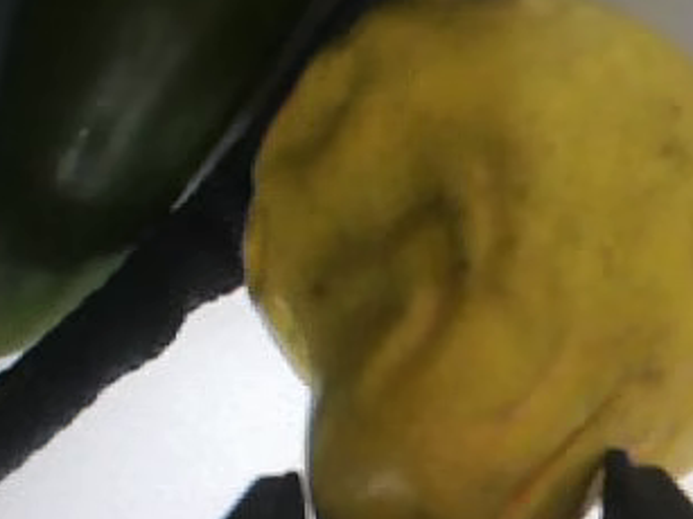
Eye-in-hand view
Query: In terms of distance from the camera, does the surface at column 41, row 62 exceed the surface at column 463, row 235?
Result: Yep
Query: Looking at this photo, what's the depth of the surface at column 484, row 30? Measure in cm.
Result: 13.6 cm
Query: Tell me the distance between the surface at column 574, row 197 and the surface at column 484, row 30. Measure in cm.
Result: 2.5 cm
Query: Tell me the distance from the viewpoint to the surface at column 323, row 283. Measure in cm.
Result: 13.0 cm
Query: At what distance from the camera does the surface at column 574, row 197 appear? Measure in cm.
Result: 12.5 cm
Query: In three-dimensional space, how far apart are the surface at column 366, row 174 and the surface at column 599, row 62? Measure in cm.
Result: 3.2 cm
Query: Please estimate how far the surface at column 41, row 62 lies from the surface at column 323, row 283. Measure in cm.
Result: 5.3 cm
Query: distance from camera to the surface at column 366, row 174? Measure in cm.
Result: 13.2 cm
